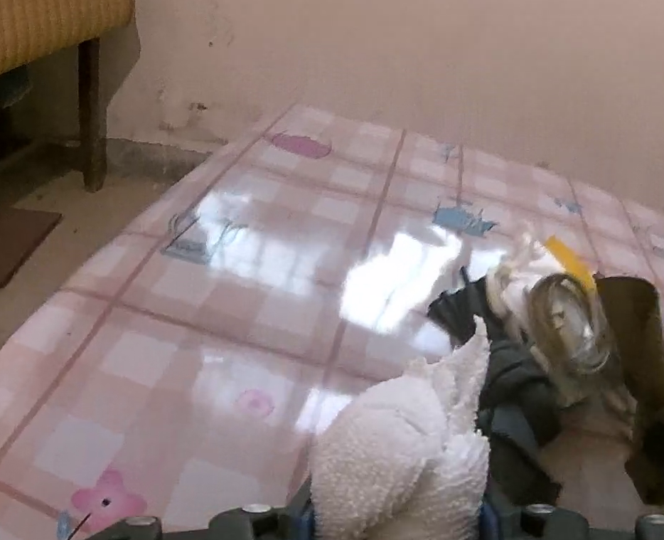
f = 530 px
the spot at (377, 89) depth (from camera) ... 115 cm
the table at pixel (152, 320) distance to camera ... 29 cm
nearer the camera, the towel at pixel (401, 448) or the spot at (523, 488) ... the towel at pixel (401, 448)
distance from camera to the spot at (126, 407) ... 24 cm
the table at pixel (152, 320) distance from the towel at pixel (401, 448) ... 22 cm
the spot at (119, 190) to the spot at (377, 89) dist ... 67 cm
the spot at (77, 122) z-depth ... 120 cm
